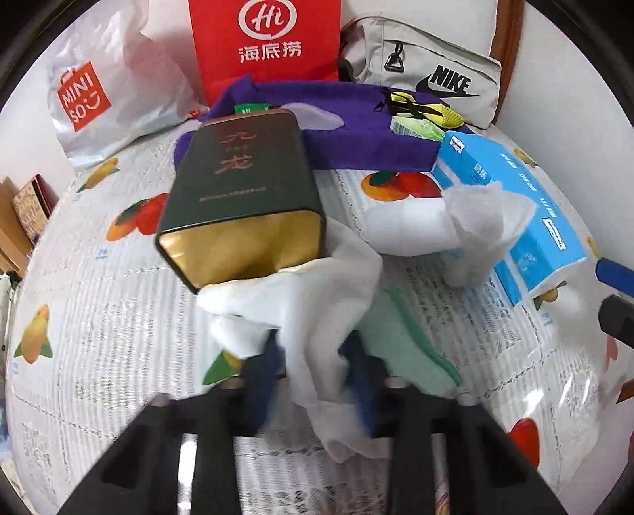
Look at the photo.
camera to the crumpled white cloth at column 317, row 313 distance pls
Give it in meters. The depth is 0.101 m.
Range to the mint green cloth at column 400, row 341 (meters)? 0.128 m, roughly.
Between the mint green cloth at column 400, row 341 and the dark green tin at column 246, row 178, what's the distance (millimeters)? Around 118 mm.
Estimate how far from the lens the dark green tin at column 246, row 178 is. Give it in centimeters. Estimated at 10.4 cm.
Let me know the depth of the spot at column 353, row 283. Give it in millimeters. The spot at column 353, row 283 sits about 109 mm away.
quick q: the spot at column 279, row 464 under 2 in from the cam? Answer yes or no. no
